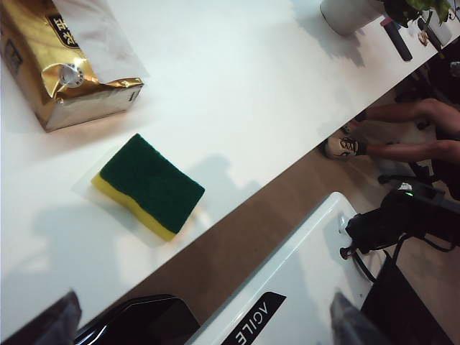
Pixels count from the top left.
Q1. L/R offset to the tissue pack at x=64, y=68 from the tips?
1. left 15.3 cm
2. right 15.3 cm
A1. 1

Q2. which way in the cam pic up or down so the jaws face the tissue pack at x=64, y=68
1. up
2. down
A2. 1

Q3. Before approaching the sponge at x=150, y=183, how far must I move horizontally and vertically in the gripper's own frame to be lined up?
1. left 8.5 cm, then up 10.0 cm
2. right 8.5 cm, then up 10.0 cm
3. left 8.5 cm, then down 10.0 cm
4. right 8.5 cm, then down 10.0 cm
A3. 3

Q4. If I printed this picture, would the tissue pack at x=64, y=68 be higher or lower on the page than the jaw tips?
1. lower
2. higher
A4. 2

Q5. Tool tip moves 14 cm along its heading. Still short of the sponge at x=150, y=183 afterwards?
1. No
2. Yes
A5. 2

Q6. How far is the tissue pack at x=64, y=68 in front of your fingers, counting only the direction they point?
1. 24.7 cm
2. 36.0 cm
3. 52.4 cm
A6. 1

